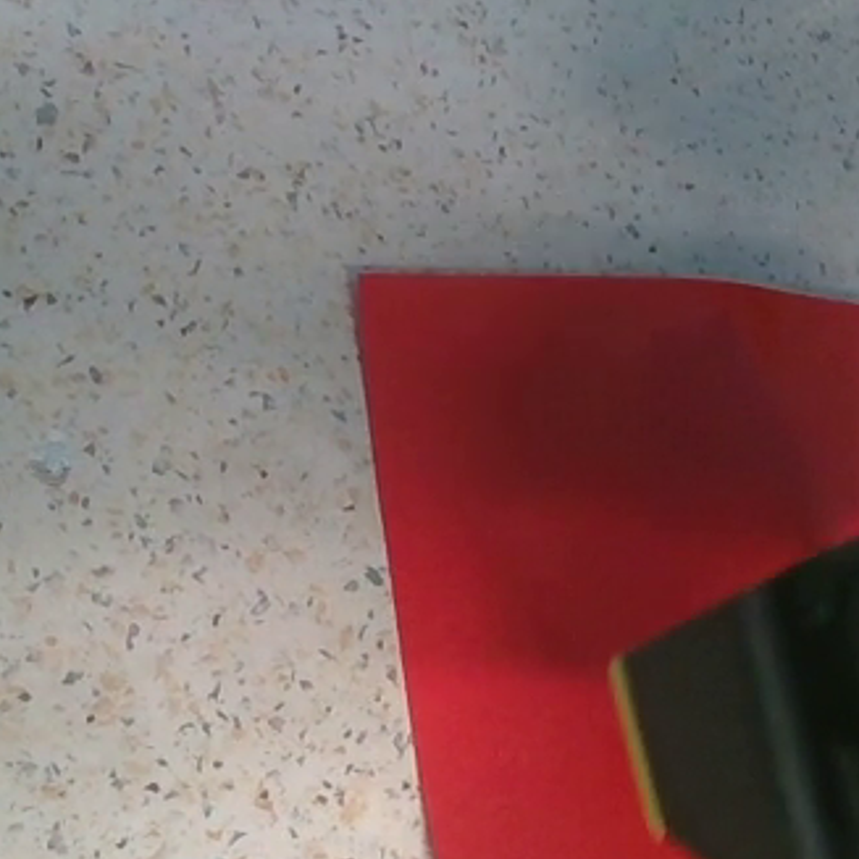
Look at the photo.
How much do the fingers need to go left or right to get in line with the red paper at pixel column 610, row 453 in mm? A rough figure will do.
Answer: right 51 mm
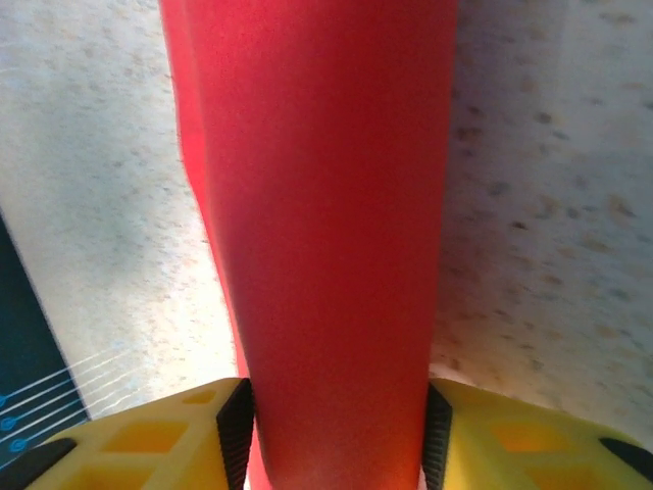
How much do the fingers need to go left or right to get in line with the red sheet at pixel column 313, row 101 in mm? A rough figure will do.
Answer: left 3 mm
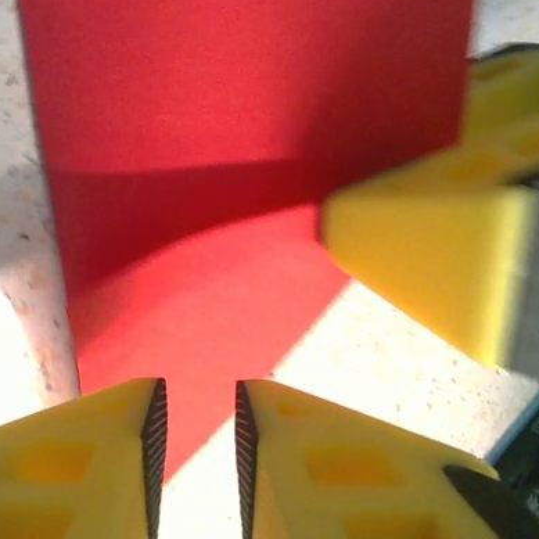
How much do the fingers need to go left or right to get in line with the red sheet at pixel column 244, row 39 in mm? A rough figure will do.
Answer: right 9 mm
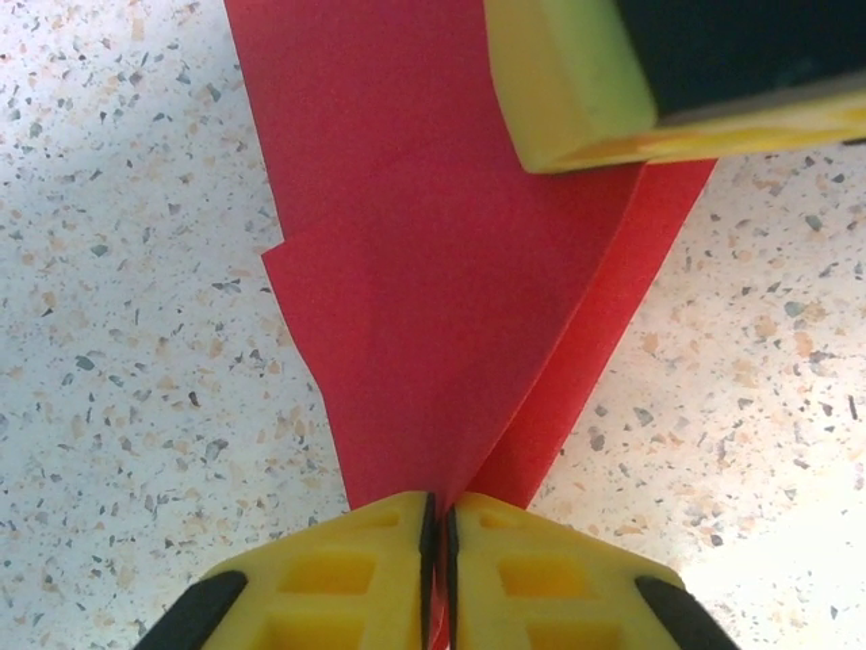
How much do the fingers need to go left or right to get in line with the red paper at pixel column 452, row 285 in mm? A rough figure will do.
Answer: right 2 mm
